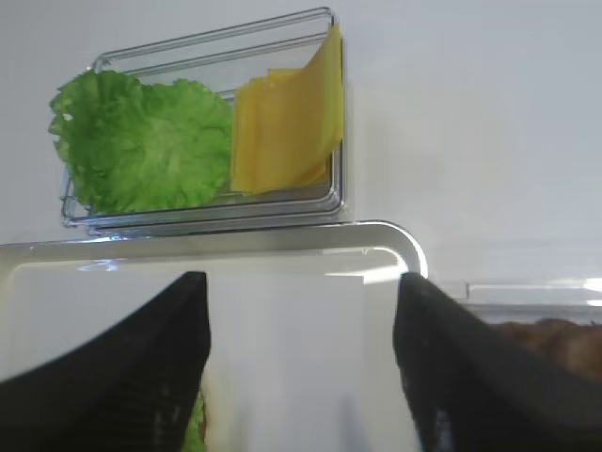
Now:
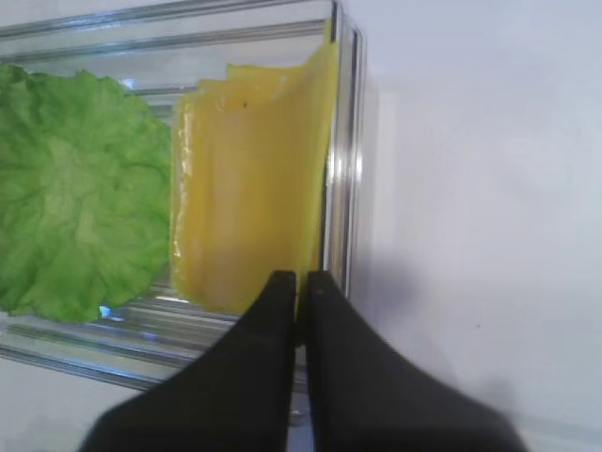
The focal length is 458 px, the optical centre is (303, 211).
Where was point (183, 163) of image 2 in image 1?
[241, 120]
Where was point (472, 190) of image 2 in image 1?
[408, 130]
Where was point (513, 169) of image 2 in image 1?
[428, 116]
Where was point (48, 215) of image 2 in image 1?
[147, 160]
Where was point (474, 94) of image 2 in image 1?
[405, 83]
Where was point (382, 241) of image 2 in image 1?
[359, 164]
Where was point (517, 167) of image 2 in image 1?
[431, 115]
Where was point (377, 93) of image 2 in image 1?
[352, 88]
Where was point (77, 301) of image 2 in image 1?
[166, 206]
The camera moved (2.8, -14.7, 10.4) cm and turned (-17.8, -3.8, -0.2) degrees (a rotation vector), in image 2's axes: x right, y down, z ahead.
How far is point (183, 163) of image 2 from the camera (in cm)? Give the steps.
In image 1: (241, 120)
Lens distortion: small
Without the rotation = (241, 120) rotated by (17.8, 3.8, 0.2) degrees = (267, -42)
Disparity in y = -42 - 163 = -205 px
Pixels from centre = -42 - 211 = -253 px
Depth = (focal length × move down - pixels from centre × move ahead) / disparity = (458 × (-14.7) - (-253) × 10.4) / (-205) = (-6732.6 - (-2631.2)) / (-205) = -4101.4 / (-205) = 20.0 cm
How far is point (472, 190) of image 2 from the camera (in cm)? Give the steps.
In image 1: (408, 130)
Lens distortion: small
Without the rotation = (408, 130) rotated by (17.8, 3.8, 0.2) degrees = (455, -34)
Disparity in y = -34 - 190 = -224 px
Pixels from centre = -34 - 211 = -245 px
Depth = (focal length × move down - pixels from centre × move ahead) / disparity = (458 × (-14.7) - (-245) × 10.4) / (-224) = (-6732.6 - (-2548)) / (-224) = -4184.6 / (-224) = 18.7 cm
